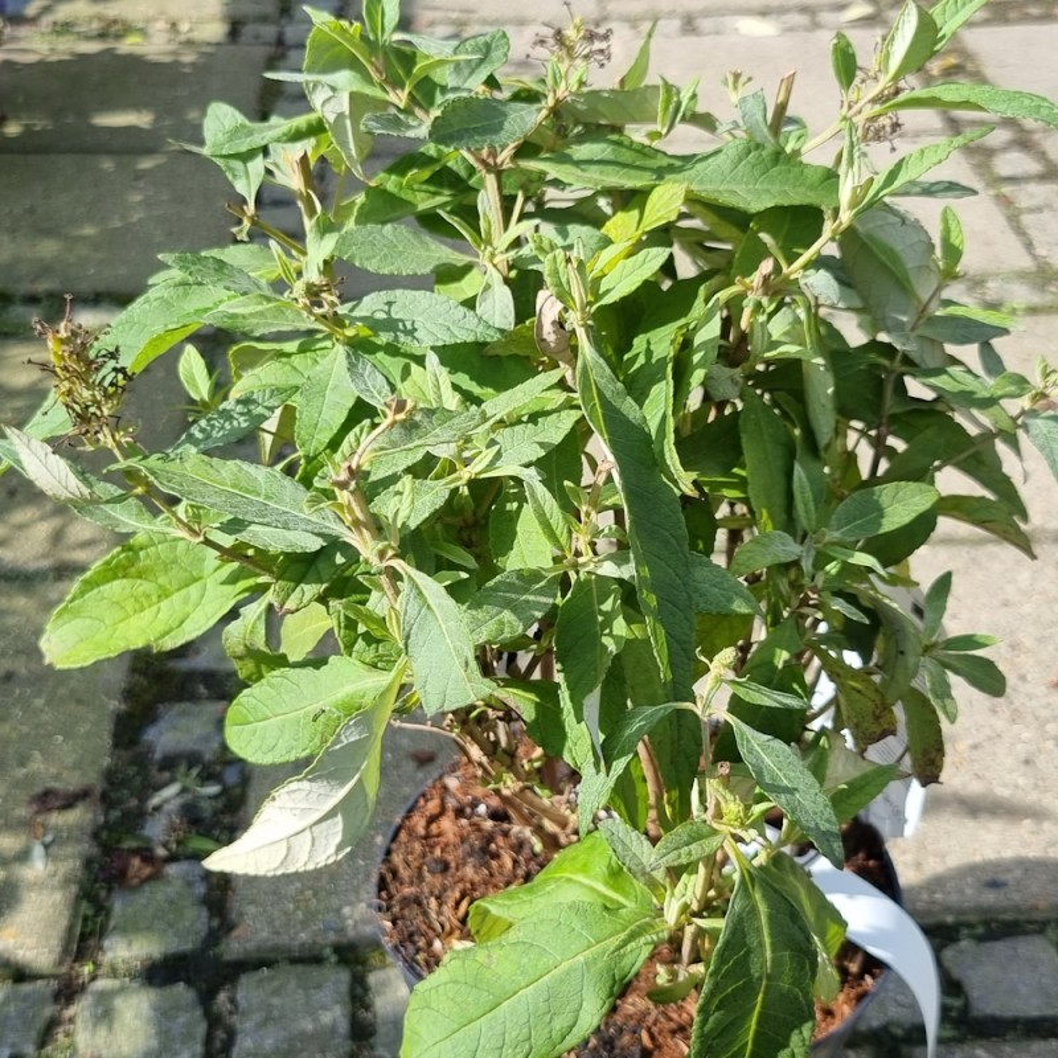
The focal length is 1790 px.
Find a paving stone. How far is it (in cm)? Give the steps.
Location: (335, 885)
Endpoints: (250, 959), (435, 734)
Size in the image = √((435 - 250)² + (959 - 734)²) = 291 px
Actual size ≈ 15.8 cm
Depth = focal length × actual size / size in the image = 1790 × 15.8 / 291 = 97.2 cm
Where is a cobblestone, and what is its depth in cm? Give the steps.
Location: (158, 919)
Endpoints: (105, 964), (204, 878)
Size in the image = √((204 - 105)² + (964 - 878)²) = 131 px
Actual size ≈ 7.0 cm
Depth = focal length × actual size / size in the image = 1790 × 7.0 / 131 = 95.6 cm
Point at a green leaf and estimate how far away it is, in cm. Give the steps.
Location: (646, 519)
Endpoints: (590, 344), (688, 693)
Size in the image = √((688 - 590)² + (693 - 344)²) = 362 px
Actual size ≈ 12.3 cm
Depth = focal length × actual size / size in the image = 1790 × 12.3 / 362 = 60.8 cm
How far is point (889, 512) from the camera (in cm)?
67.8
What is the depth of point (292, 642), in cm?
74.3
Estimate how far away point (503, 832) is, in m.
0.871
